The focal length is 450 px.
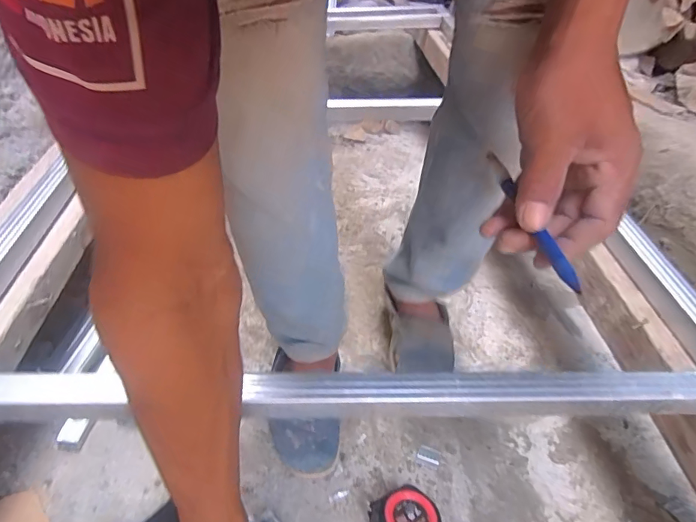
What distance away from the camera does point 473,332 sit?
0.795m

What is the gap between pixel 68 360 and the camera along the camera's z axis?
608 millimetres

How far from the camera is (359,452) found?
59.4 centimetres

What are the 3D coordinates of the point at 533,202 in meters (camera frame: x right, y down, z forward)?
(0.113, -0.035, 0.291)

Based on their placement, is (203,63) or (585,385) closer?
(203,63)

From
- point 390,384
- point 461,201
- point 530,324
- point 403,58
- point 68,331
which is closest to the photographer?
point 390,384

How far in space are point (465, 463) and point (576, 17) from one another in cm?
51.5

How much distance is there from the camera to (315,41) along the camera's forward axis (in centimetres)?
36.9

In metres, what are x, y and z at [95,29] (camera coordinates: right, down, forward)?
(-0.083, -0.075, 0.147)

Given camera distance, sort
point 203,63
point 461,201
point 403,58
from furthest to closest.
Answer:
point 403,58, point 461,201, point 203,63

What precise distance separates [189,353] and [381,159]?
115.3 centimetres

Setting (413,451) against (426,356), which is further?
(426,356)

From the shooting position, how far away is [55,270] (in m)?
0.545

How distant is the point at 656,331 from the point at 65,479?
697mm

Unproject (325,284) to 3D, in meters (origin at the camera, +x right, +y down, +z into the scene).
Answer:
(-0.028, 0.029, 0.533)

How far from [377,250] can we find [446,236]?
0.425 m

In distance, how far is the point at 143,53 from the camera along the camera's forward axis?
15.4cm

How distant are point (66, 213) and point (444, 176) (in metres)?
0.500

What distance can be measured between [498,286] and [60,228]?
752 millimetres

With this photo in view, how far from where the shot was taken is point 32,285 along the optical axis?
0.504 meters

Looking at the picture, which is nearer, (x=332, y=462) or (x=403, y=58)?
(x=332, y=462)

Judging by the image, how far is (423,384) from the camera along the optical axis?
398 mm

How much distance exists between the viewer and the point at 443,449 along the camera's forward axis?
24.15 inches
